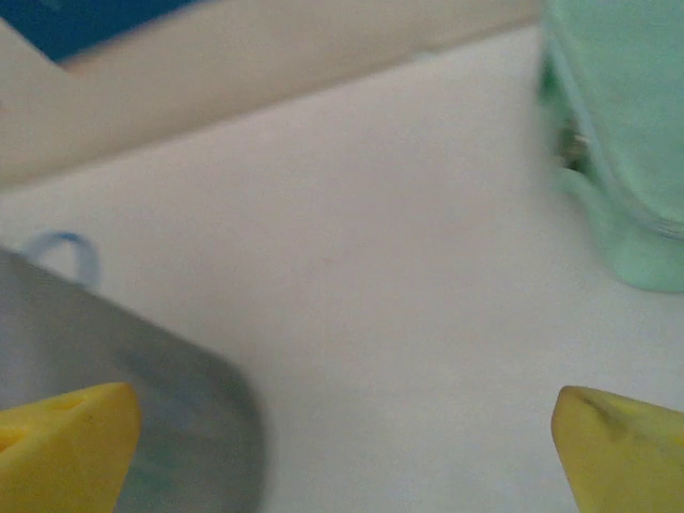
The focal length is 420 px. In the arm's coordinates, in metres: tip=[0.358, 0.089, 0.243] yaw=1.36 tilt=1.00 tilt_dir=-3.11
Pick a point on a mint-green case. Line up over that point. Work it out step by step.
Mint-green case: at (611, 91)
Spot straight below the gripper: (462, 455)
Gap right in the picture: about 0.128 m
Gap up in the picture: about 0.203 m
Picture right, in the arm's axes = (cos(yaw), sin(yaw)) = (cos(1.36), sin(1.36)) = (0.209, 0.978)
Picture up, in the arm's axes = (-sin(yaw), cos(yaw)) = (-0.978, 0.209)
Move = gap right * picture right + gap up * picture up = 0.128 * (0.209, 0.978) + 0.203 * (-0.978, 0.209) = (-0.172, 0.168) m
Target = tip + move = (0.358, 0.089) + (-0.172, 0.168) = (0.186, 0.257) m
Length of the move = sqrt((-0.172)^2 + 0.168^2) = 0.240 m
Already lined up (within 0.02 m)? 0.240 >= 0.02, so no
